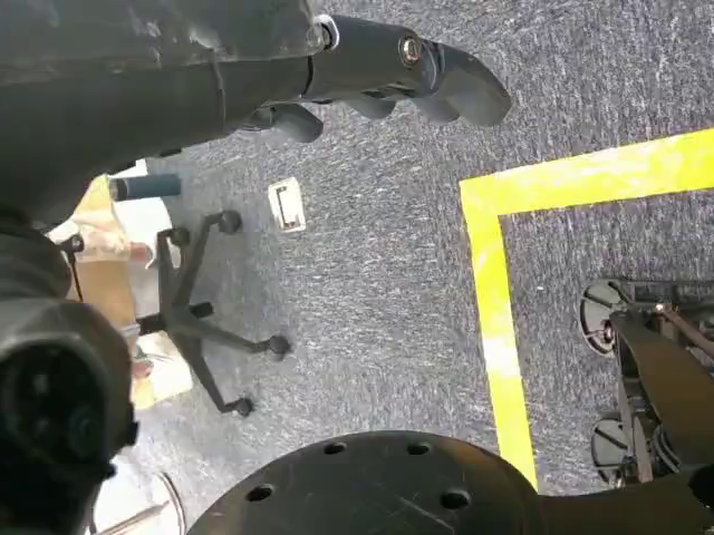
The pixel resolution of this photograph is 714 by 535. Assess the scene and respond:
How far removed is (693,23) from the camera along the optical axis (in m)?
0.494

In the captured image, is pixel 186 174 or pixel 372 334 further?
pixel 186 174

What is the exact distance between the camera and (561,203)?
641 mm

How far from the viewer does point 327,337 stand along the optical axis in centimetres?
112.7

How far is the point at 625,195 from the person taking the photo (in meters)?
0.578

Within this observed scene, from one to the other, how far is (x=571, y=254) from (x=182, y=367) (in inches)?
57.40

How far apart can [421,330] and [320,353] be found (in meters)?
0.342

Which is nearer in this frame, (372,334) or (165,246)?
(372,334)

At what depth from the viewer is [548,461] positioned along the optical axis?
73.8 centimetres

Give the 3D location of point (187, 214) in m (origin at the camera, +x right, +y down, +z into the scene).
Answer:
(-0.516, -0.163, 1.498)

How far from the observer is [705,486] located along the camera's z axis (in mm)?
213

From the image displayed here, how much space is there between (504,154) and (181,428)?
1775 millimetres

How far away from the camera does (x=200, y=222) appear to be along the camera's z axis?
1.452 meters

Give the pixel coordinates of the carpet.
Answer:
(373, 280)

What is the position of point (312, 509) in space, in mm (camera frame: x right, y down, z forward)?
(-14, 79, 156)

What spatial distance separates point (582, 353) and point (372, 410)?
21.04 inches

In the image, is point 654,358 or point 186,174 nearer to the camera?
point 654,358

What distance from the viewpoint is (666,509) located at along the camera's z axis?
195mm
